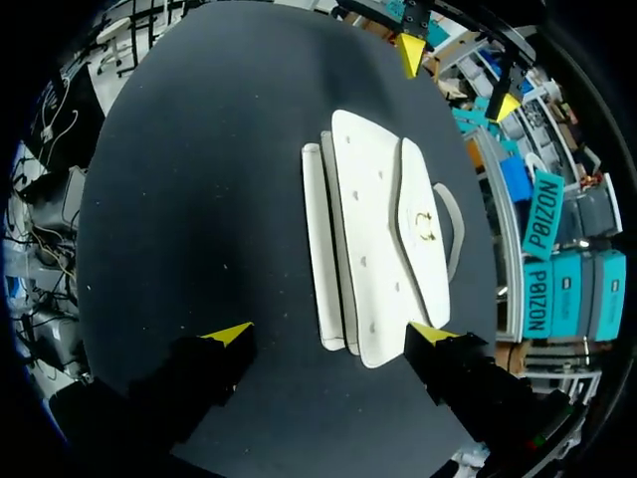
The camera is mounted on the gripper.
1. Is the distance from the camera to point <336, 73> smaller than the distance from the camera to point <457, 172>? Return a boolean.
True
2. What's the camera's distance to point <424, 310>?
0.167 m.
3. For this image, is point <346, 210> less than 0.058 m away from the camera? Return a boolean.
False
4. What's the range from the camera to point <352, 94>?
0.249 m.
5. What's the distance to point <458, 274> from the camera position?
0.292 m.
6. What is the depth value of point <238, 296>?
0.151 m.
